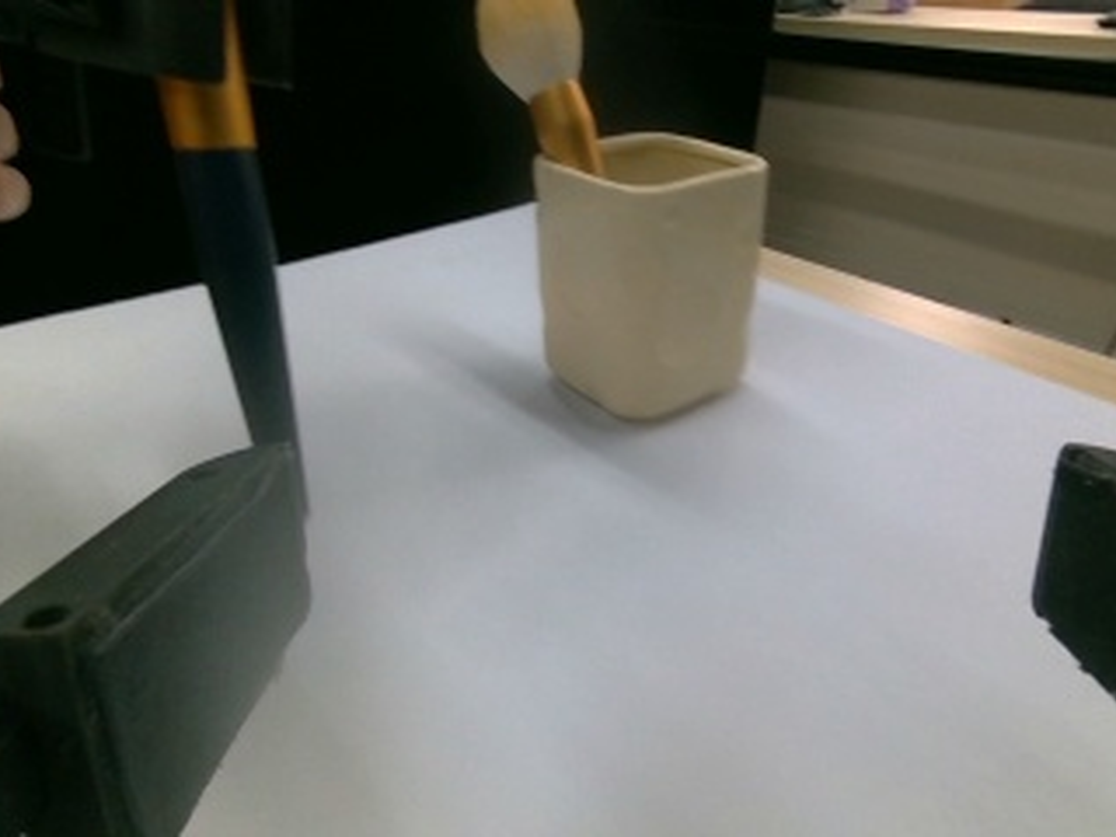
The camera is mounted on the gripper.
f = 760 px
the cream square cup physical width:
0.093m
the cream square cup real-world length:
0.135m
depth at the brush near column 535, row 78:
0.309m
